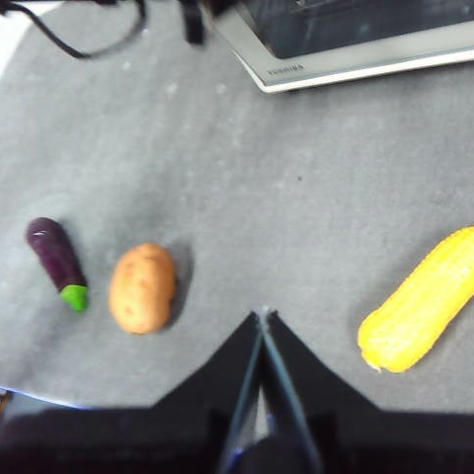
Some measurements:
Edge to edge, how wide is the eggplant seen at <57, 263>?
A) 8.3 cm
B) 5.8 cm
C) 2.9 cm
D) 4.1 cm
D)

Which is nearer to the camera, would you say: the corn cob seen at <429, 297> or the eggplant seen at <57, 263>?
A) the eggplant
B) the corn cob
B)

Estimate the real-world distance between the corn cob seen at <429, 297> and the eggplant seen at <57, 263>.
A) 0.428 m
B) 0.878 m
A)

